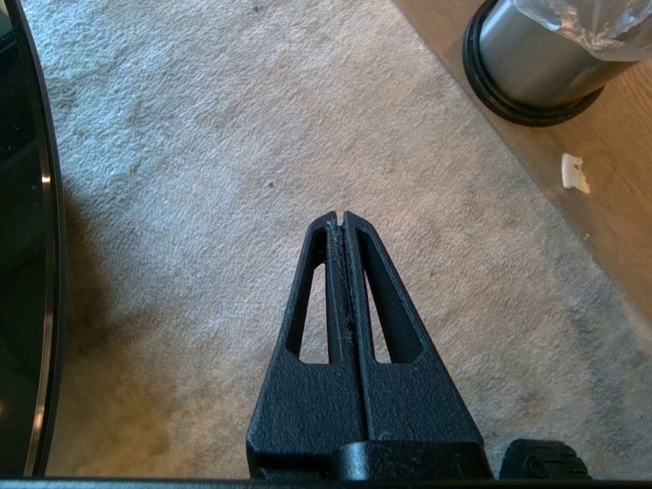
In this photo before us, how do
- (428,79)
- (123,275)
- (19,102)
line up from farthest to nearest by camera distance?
(428,79), (123,275), (19,102)

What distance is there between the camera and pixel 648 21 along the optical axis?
419 millimetres

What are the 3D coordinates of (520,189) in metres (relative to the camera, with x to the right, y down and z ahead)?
(0.292, -0.083, 0.692)

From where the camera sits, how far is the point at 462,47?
71.0 centimetres

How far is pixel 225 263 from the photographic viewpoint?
645mm

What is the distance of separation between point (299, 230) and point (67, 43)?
1.514ft

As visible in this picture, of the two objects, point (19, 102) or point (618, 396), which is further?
point (618, 396)

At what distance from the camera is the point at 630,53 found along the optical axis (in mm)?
415

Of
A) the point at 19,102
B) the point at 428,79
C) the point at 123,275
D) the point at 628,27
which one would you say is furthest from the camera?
the point at 428,79

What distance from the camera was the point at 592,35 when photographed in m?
0.40

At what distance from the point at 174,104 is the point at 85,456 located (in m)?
0.52

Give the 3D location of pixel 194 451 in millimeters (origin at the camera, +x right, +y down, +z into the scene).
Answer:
(-185, 291, 608)

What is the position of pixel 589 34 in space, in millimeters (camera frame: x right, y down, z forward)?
(228, -182, 400)

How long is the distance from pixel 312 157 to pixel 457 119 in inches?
9.08

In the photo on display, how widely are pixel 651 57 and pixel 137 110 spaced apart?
0.63 metres

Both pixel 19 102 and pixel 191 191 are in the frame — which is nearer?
pixel 19 102

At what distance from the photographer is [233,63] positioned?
26.78 inches

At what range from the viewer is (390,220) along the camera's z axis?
0.67 meters

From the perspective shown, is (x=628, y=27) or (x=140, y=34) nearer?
(x=628, y=27)

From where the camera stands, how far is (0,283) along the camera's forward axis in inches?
8.15

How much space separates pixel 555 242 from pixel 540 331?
0.442ft

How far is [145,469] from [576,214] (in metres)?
0.73

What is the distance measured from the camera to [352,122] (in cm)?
68.4
